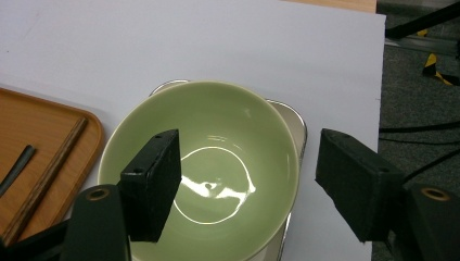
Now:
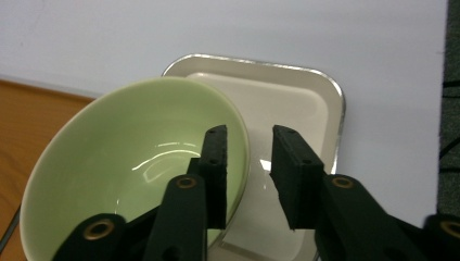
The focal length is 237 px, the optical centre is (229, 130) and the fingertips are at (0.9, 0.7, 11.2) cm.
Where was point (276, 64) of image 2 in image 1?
[253, 93]
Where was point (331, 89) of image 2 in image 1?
[296, 119]
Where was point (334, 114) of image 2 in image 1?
[297, 141]
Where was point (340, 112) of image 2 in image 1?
[302, 139]
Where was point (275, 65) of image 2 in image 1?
[252, 94]
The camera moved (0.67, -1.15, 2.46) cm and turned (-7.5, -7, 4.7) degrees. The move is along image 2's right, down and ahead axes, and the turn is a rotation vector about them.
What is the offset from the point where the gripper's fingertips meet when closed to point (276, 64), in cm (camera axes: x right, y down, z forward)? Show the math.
Match in image 1: (253, 93)
Lens distortion: small
Without the rotation = (253, 93) rotated by (7.5, 7, -4.7) degrees = (279, 56)
Disparity in y = 56 - 64 = -8 px, too small to triangulate
Depth ≈ 18.4 cm
Right of the camera = (x - centre x) · depth / focal length = (276 - 229) · 18.4 / 237 = 3.6 cm
Down from the camera = (y - centre y) · depth / focal length = (64 - 130) · 18.4 / 237 = -5.1 cm
From the fingertips = (right, down, depth) - fingertips = (3.6, -5.1, 18.4) - (0.9, 0.7, 11.2) = (2.7, -5.8, 7.2) cm
Between the fingers? no
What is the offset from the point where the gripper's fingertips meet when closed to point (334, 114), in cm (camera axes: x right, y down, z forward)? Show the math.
Match in image 1: (297, 141)
Lens distortion: small, but the parallax is too slight for a reliable depth
Depth ≈ 17.2 cm
Right of the camera = (x - centre x) · depth / focal length = (334 - 229) · 17.2 / 237 = 7.6 cm
Down from the camera = (y - centre y) · depth / focal length = (114 - 130) · 17.2 / 237 = -1.2 cm
From the fingertips = (right, down, depth) - fingertips = (7.6, -1.2, 17.2) - (0.9, 0.7, 11.2) = (6.7, -1.9, 6.0) cm
Between the fingers? no
